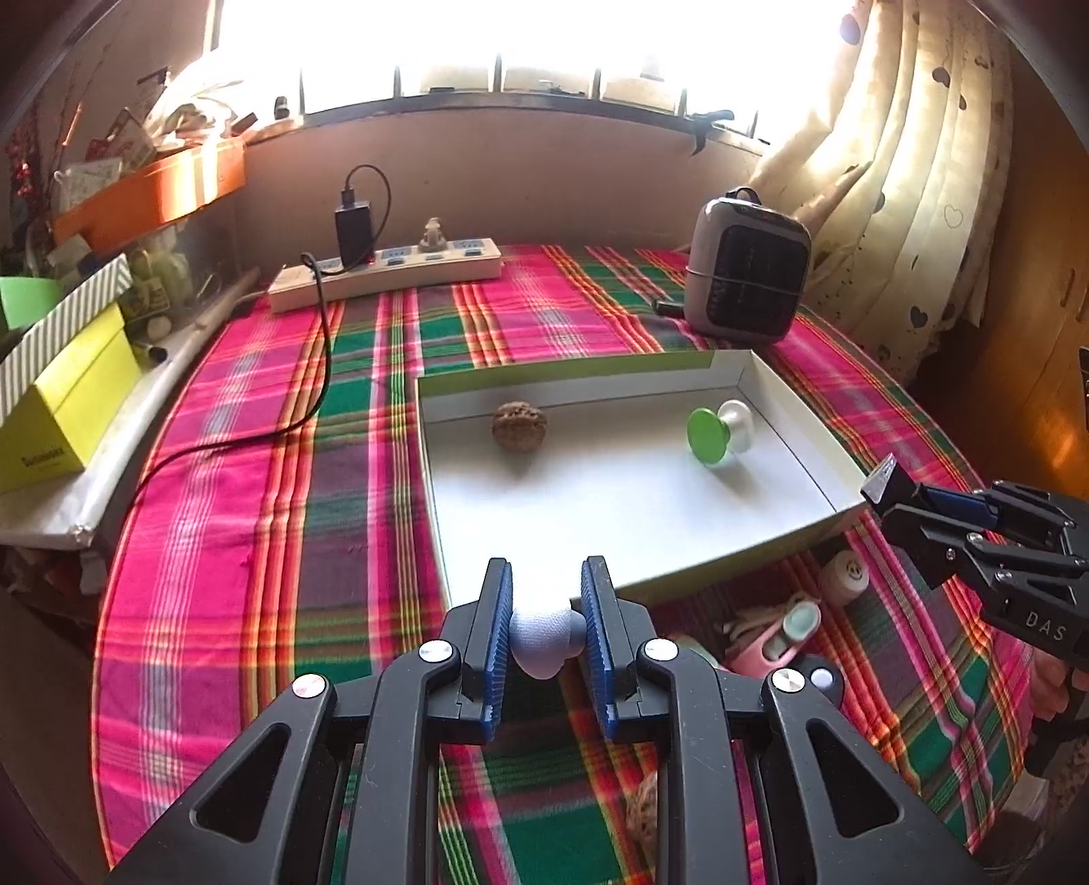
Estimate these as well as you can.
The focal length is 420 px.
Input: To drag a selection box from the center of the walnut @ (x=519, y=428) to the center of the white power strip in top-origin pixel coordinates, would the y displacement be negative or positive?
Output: negative
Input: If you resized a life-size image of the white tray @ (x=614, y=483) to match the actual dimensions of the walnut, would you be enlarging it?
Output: no
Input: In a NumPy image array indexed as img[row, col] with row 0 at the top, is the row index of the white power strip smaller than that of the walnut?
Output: yes
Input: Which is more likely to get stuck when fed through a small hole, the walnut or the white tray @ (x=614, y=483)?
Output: the white tray
